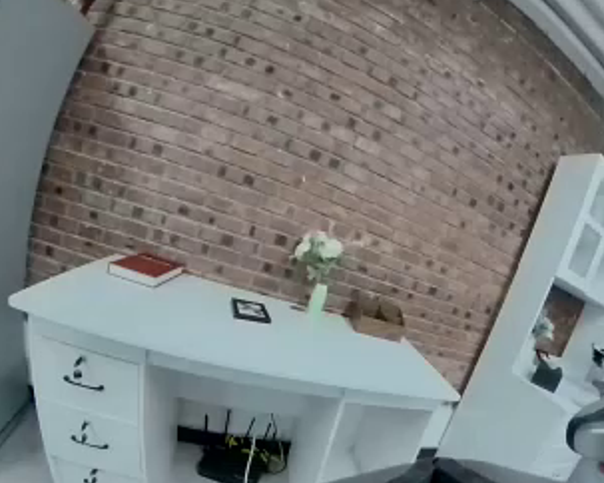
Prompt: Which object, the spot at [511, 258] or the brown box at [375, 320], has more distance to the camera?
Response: The spot at [511, 258] sits farther back.

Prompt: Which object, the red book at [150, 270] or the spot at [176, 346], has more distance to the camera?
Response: The red book at [150, 270] sits farther back.

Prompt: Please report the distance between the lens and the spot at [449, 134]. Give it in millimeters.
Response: 1235 millimeters from the camera.

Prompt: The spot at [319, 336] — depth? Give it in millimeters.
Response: The spot at [319, 336] sits about 979 millimeters away.

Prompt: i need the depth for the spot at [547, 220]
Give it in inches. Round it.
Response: Estimated at 46 inches.

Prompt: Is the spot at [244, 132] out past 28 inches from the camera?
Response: Yes

